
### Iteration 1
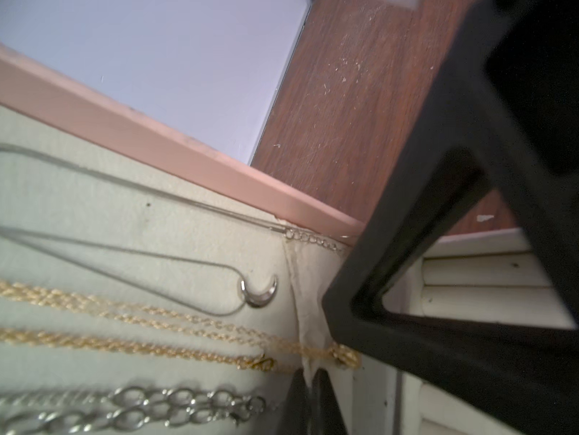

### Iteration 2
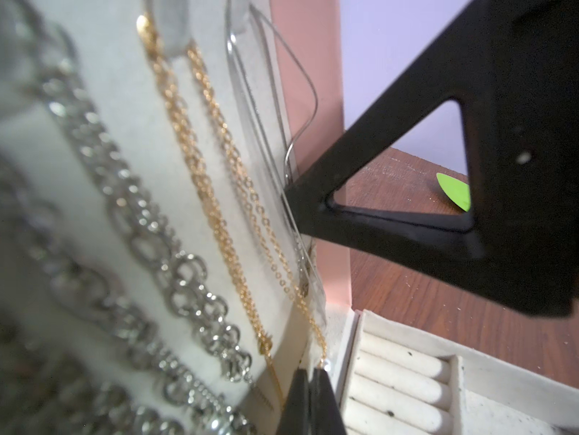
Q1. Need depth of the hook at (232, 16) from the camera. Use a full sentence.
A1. The depth at the hook at (232, 16) is 0.067 m.

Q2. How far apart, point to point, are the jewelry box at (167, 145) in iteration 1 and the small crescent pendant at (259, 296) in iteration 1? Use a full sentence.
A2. The actual distance between the jewelry box at (167, 145) in iteration 1 and the small crescent pendant at (259, 296) in iteration 1 is close to 0.058 m.

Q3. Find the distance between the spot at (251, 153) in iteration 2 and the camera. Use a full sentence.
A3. Looking through the camera, the spot at (251, 153) in iteration 2 is about 0.082 m away.

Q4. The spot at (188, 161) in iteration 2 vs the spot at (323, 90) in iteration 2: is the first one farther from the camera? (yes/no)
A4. no

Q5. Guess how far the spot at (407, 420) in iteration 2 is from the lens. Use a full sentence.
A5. The distance from the camera to the spot at (407, 420) in iteration 2 is 0.164 m.

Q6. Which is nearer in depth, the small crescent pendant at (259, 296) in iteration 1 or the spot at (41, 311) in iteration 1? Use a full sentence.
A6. In the comparison between the small crescent pendant at (259, 296) in iteration 1 and the spot at (41, 311) in iteration 1, the closer to the camera is the spot at (41, 311) in iteration 1.

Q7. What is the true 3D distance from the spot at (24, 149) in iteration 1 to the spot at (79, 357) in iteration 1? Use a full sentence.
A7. The distance from the spot at (24, 149) in iteration 1 to the spot at (79, 357) in iteration 1 is 0.056 m.

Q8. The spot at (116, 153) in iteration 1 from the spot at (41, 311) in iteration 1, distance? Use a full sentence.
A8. In the real scene, the spot at (116, 153) in iteration 1 and the spot at (41, 311) in iteration 1 are separated by 0.046 m, point to point.

